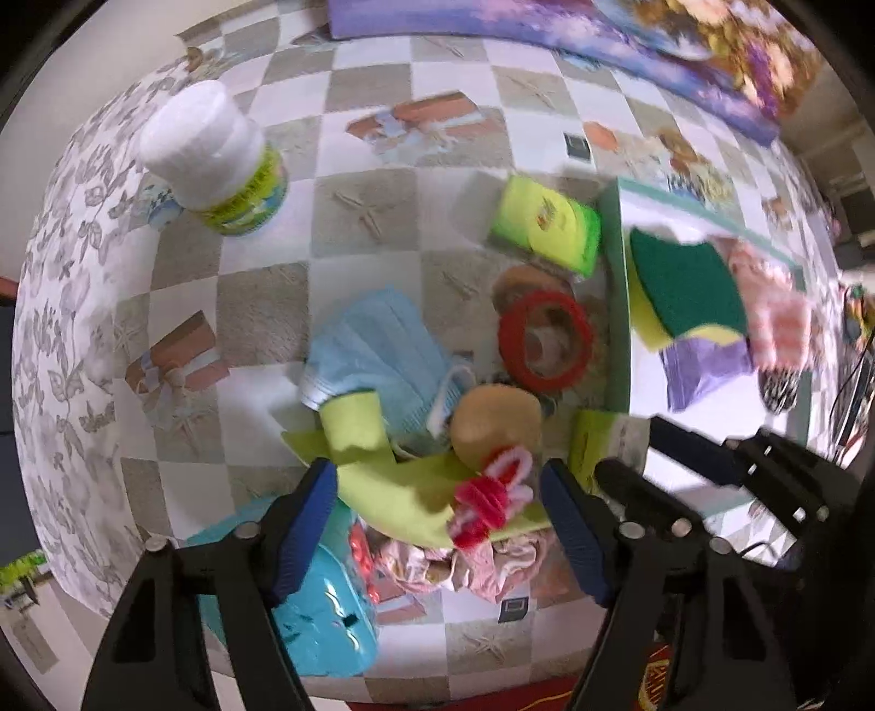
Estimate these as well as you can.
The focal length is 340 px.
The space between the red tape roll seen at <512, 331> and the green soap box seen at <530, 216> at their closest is 13 mm.
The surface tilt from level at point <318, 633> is 7°.
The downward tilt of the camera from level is 85°.
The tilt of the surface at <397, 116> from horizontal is 0°.
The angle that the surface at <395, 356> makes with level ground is 9°.
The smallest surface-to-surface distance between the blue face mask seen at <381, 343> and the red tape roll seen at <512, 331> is 19 mm.
